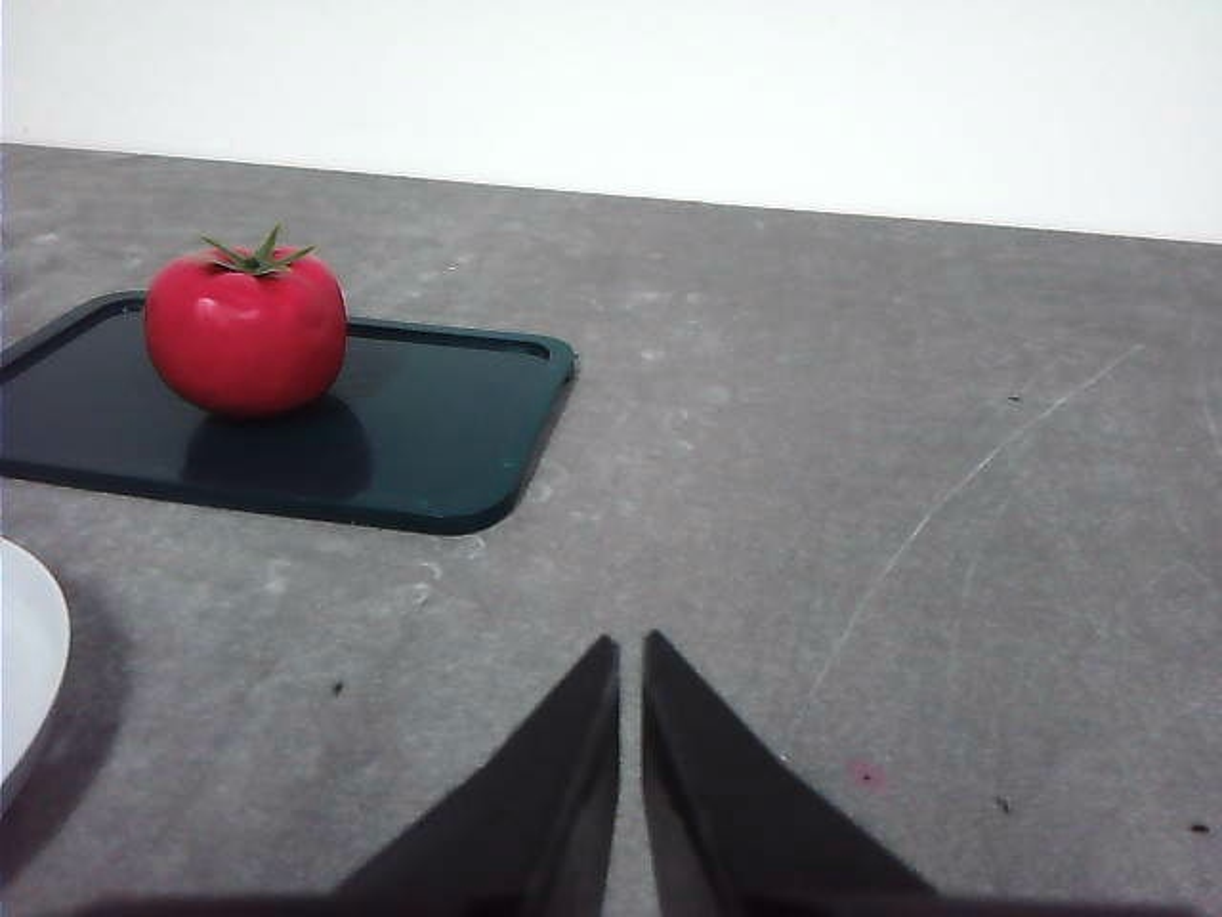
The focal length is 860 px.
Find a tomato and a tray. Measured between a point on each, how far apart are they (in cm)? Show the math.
Tomato: pixel (243, 325), depth ≈ 34.1 cm
Tray: pixel (426, 438), depth ≈ 37.5 cm
Difference in the image plane ≈ 7.8 cm
Depth difference = 37.5 − 34.1 = 3.4 cm
Straight-line distance = √(difference in the image plane² + depth difference²) = √(7.8² + 3.4²) = 8.5 cm
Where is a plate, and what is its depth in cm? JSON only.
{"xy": [35, 631], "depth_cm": 26.4}
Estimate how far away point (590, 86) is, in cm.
65.9
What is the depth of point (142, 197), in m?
0.638
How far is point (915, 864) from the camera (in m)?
0.220
